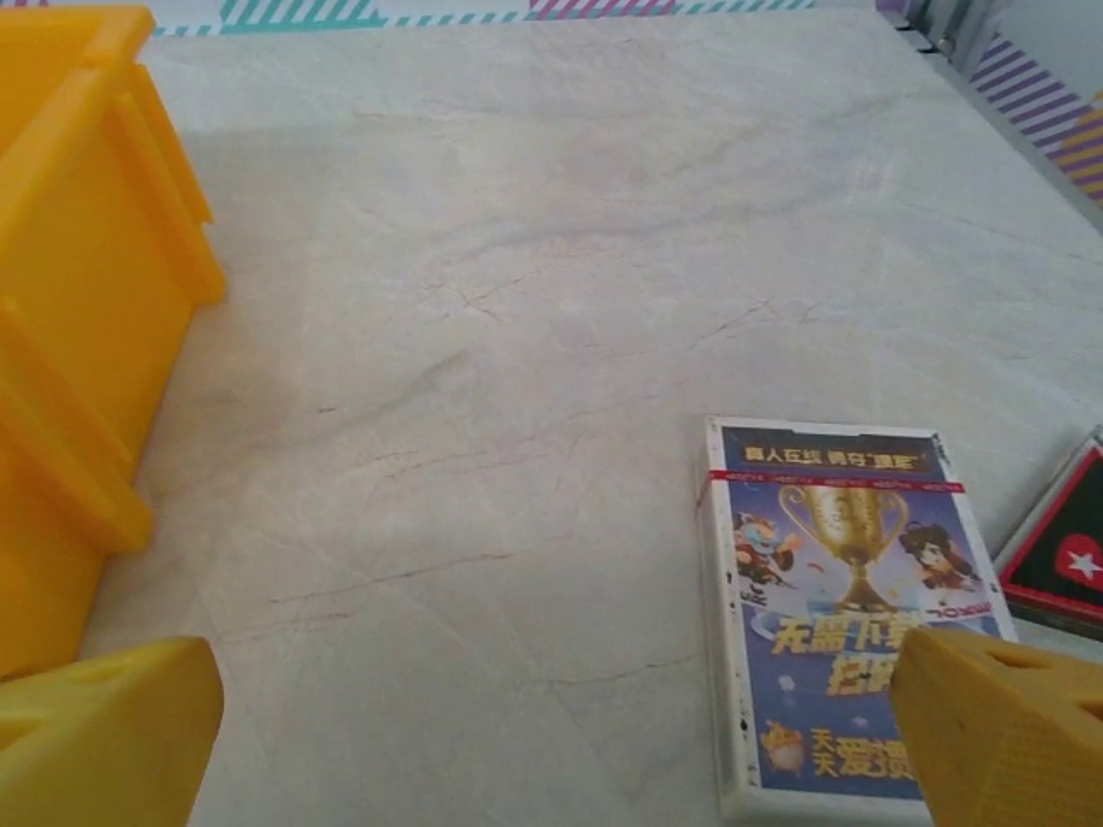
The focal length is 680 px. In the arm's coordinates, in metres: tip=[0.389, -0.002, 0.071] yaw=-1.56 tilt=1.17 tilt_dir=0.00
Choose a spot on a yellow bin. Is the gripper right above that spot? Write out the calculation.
Yellow bin: pixel (109, 266)
Where the gripper would land: (548, 775)
Gap right in the image ≈ -0.109 m
Gap up in the image ≈ 0.103 m
Image right, in the arm's axes = (cos(yaw), sin(yaw)) = (cos(-1.56), sin(-1.56)) = (0.011, -1.000)
Image up, in the arm's axes = (-sin(yaw), cos(yaw)) = (1.000, 0.011)
Move = gap right · image right + gap up · image up = -0.109 · (0.011, -1.000) + 0.103 · (1.000, 0.011) = (0.102, 0.110) m
Goal = tip + move = (0.389, -0.002) + (0.102, 0.110) = (0.491, 0.108) m
Distance to move = √(0.102² + 0.110²) = 0.150 m
Lined up (within 0.02 m)? 0.150 ≥ 0.02, so no
